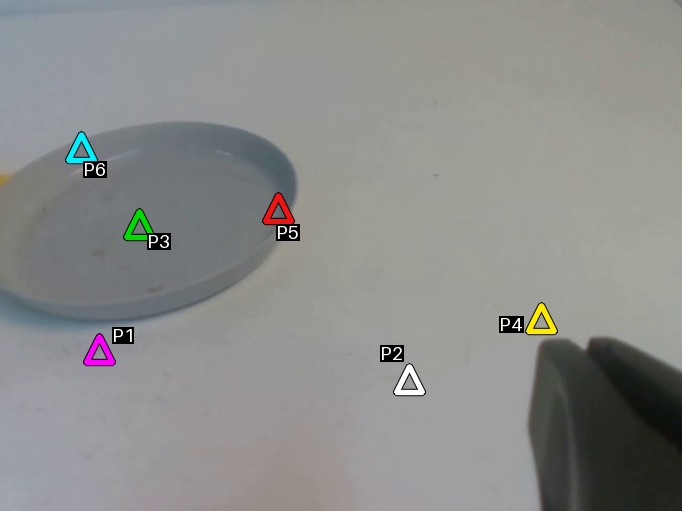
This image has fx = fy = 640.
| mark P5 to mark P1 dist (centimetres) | 13.7 |
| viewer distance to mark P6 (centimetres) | 44.2 |
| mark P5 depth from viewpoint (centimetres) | 39.7 |
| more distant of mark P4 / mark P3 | mark P3 |
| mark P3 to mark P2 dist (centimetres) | 19.8 |
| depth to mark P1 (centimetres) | 31.6 |
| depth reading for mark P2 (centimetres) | 29.4 |
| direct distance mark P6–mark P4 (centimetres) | 31.9 |
